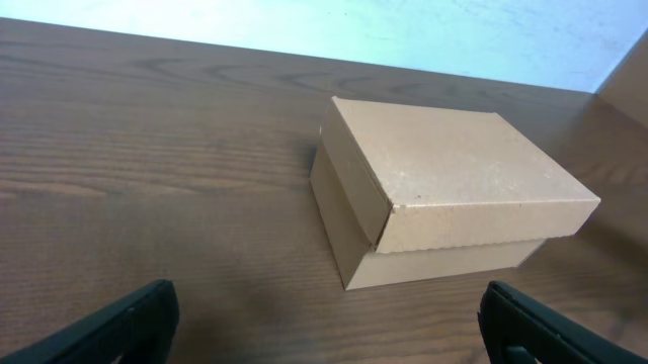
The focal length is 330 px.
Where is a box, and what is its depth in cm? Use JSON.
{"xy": [443, 196], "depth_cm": 21.5}
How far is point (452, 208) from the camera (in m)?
0.212
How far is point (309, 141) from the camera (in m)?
0.412
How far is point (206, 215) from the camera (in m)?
0.290
